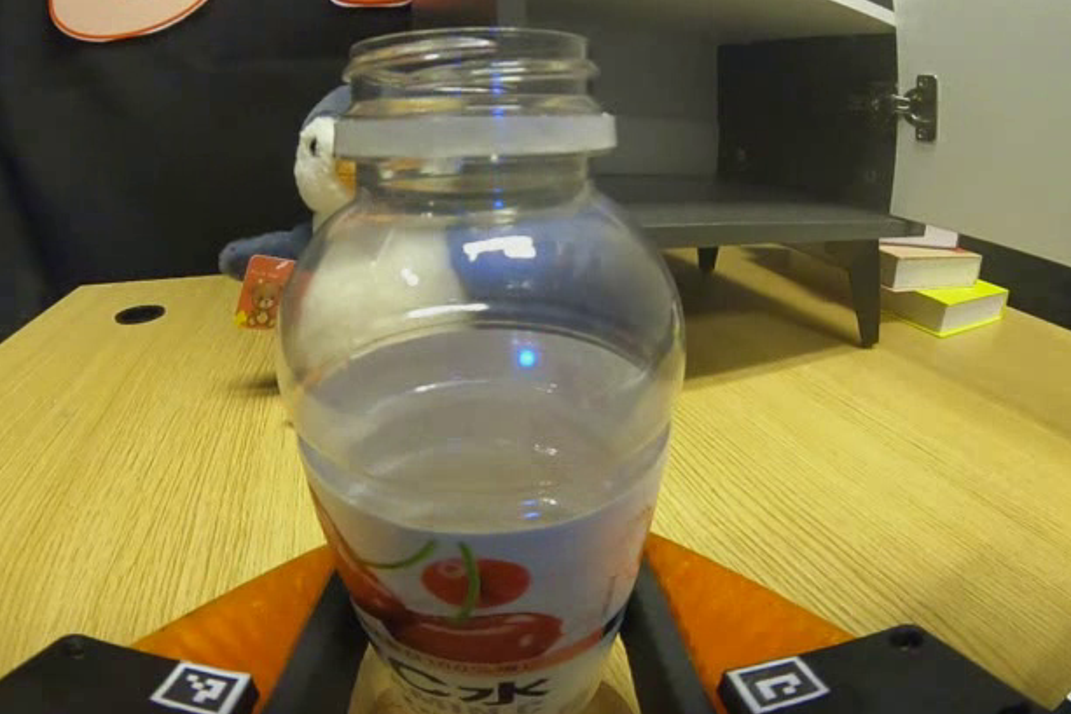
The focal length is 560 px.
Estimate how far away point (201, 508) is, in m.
0.241
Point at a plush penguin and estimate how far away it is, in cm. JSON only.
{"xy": [315, 178], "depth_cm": 29.6}
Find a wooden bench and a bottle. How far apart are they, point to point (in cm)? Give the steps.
Wooden bench: at (105, 475), depth ≈ 25.1 cm
Bottle: at (483, 388), depth ≈ 7.5 cm
Difference in the image plane ≈ 24.0 cm
Depth difference = 25.1 − 7.5 = 17.6 cm
Straight-line distance = √(difference in the image plane² + depth difference²) = √(24.0² + 17.6²) = 29.8 cm
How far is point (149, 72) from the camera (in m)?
0.557
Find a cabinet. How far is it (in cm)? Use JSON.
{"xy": [769, 30], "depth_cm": 41.8}
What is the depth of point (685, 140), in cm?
56.3
